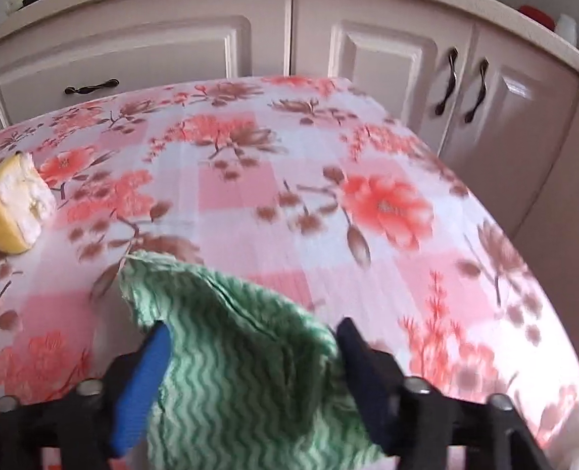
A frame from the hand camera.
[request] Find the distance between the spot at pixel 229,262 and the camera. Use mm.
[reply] Its depth is about 169mm.
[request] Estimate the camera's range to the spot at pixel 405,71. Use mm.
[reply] Looks like 434mm.
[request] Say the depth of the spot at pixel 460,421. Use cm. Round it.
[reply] Somewhere near 7cm.
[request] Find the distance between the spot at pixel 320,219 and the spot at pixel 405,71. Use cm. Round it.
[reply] roughly 39cm
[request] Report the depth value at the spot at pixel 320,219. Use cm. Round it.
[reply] Roughly 20cm.
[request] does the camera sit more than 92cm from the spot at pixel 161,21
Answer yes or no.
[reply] no
